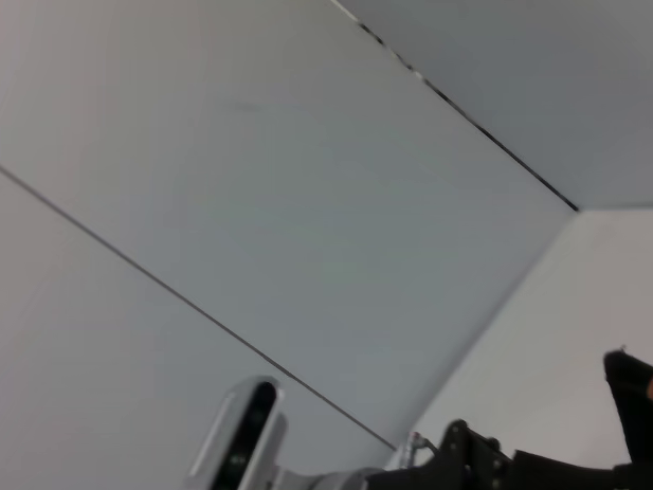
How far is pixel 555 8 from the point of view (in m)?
0.56

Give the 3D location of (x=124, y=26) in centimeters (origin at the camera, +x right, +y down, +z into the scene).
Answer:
(-23.9, -25.8, 76.7)

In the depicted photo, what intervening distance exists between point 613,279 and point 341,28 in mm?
438

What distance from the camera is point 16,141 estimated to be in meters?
0.75

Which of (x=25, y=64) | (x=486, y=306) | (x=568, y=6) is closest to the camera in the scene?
(x=568, y=6)

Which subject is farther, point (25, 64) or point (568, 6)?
point (25, 64)

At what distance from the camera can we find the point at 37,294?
0.76 m

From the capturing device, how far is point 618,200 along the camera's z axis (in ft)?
2.52

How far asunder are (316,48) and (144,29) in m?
0.21

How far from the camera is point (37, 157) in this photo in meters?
0.76

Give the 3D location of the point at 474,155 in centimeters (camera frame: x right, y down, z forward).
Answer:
(19.4, -11.8, 84.0)

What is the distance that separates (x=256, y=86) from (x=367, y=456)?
502mm

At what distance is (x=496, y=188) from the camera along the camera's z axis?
2.800ft

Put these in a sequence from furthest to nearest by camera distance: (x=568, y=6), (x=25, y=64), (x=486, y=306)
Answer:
1. (x=486, y=306)
2. (x=25, y=64)
3. (x=568, y=6)

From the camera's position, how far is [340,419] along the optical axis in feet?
2.77

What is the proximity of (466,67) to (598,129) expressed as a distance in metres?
0.16

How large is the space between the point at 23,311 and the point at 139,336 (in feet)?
0.44

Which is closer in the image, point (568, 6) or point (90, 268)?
point (568, 6)

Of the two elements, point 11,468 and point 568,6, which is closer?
point 568,6

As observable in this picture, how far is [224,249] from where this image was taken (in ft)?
2.61

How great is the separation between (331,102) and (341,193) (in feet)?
0.38

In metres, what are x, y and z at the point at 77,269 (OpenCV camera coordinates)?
(-0.295, 0.029, 0.768)

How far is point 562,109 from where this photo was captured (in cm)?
67.9
